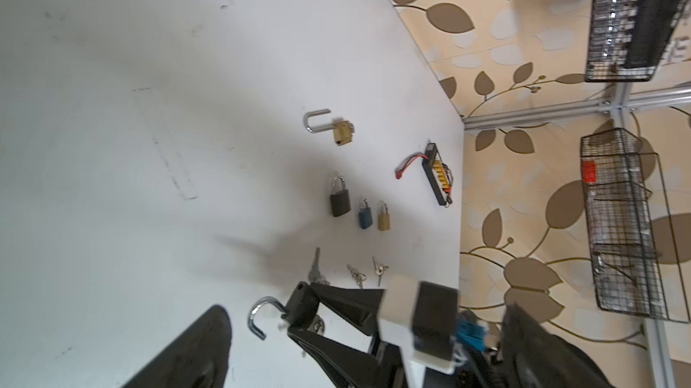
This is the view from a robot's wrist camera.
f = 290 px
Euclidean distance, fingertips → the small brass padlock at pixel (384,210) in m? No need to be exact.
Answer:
0.42 m.
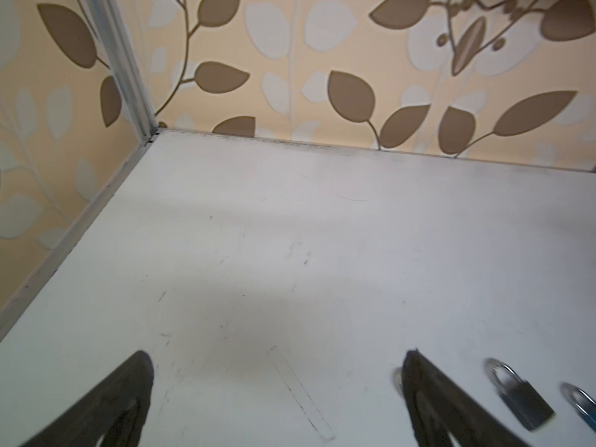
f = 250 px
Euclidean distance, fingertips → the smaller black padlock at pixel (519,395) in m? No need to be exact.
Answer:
0.29 m.
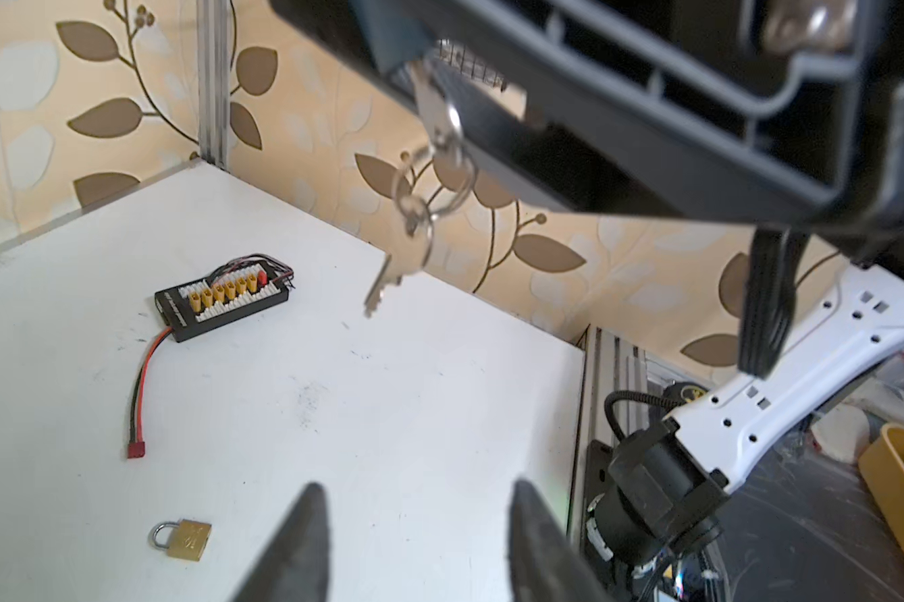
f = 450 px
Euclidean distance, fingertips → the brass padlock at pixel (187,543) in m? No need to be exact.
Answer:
0.37 m.
